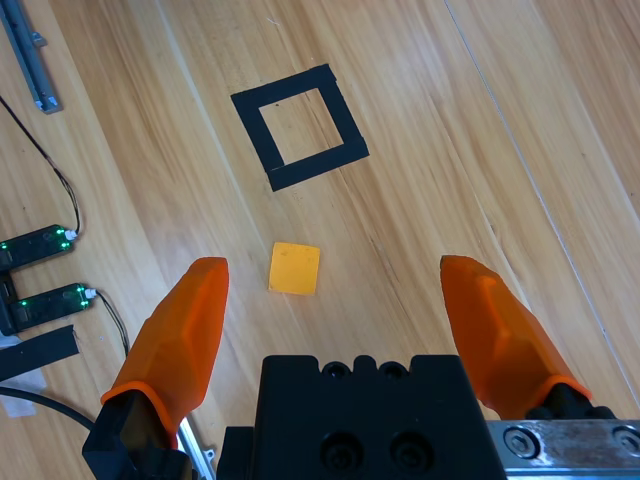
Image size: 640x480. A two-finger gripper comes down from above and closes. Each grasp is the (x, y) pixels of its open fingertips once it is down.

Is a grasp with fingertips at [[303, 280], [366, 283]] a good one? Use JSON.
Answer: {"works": false, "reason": "finger_hits_object"}

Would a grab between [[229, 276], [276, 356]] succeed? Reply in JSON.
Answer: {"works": false, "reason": "misses"}

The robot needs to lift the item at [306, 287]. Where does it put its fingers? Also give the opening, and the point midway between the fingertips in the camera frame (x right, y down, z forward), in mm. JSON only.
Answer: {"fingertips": [[257, 266], [324, 274]], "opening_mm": 60, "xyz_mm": [-25, 20, 350]}

